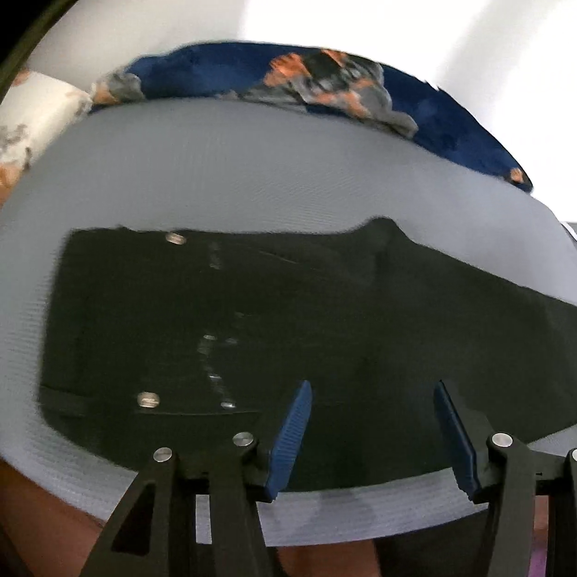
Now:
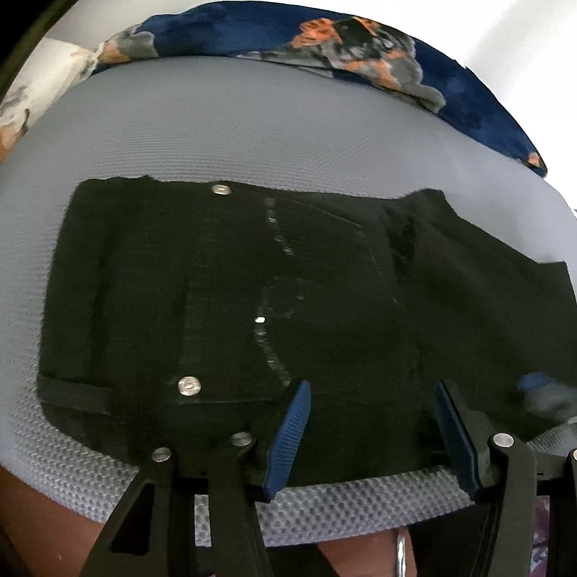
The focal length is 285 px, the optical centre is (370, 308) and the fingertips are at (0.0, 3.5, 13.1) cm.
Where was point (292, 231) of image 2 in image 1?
[236, 271]
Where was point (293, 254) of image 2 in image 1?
[236, 291]
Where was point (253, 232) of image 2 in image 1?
[201, 274]
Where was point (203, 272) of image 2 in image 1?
[161, 308]
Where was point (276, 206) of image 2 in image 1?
[221, 251]
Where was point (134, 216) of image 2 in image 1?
[109, 261]
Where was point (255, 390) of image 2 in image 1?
[202, 407]
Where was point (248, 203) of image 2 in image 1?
[197, 250]
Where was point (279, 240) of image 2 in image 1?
[224, 280]
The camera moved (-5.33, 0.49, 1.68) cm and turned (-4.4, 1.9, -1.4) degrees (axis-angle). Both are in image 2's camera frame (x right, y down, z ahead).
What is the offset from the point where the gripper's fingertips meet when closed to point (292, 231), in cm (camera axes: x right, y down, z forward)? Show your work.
Match in image 1: (236, 271)
Lens distortion: too large to triangulate
Depth by eye: about 16.4 cm
Right of the camera: about -4.7 cm
Down from the camera: about -4.7 cm
Offset = (right, down, depth) - fingertips = (-4.7, -4.7, 16.4) - (0.0, 3.5, 13.1) = (-4.7, -8.2, 3.3) cm
Between the fingers? no
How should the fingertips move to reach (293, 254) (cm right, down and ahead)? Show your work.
Match in image 1: (236, 291)
Lens distortion: too large to triangulate
Depth by eye: about 16.3 cm
Right of the camera: about -4.6 cm
Down from the camera: about -3.2 cm
Offset = (right, down, depth) - fingertips = (-4.6, -3.2, 16.3) - (0.0, 3.5, 13.1) = (-4.6, -6.7, 3.2) cm
Between the fingers? no
